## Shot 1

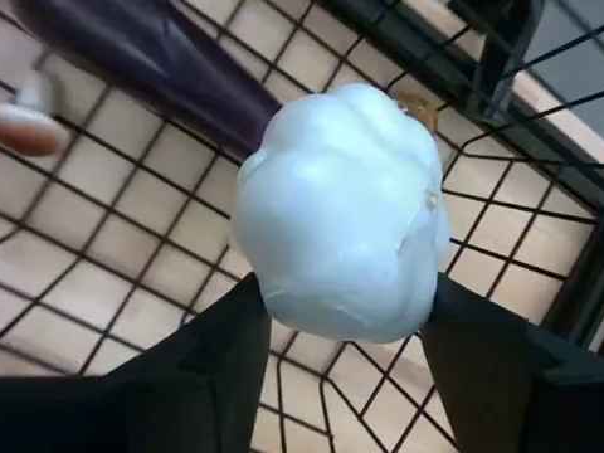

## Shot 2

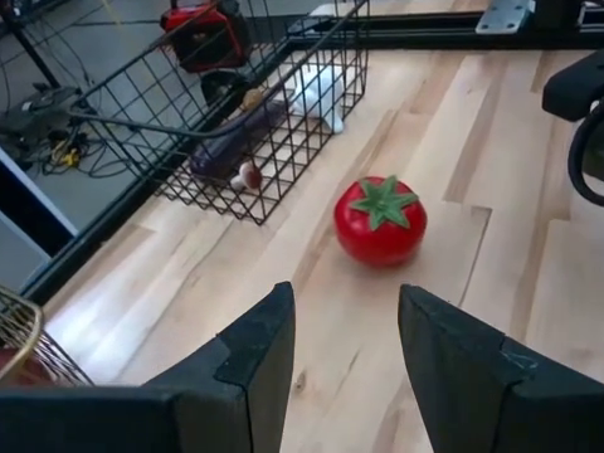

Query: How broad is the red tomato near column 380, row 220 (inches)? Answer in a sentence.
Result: The width of the red tomato near column 380, row 220 is 2.6 inches.
